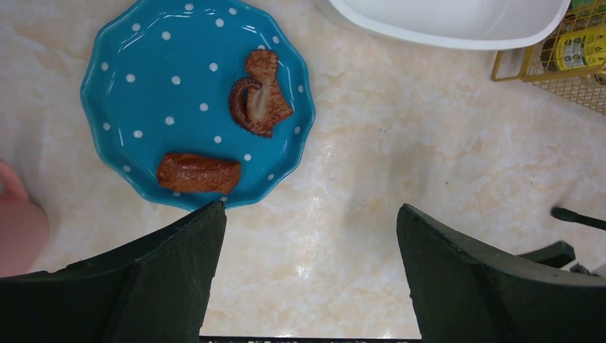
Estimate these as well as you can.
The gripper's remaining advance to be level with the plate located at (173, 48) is 17.9 cm.
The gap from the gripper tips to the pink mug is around 23.8 cm.
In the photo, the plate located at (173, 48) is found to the left of the gripper.
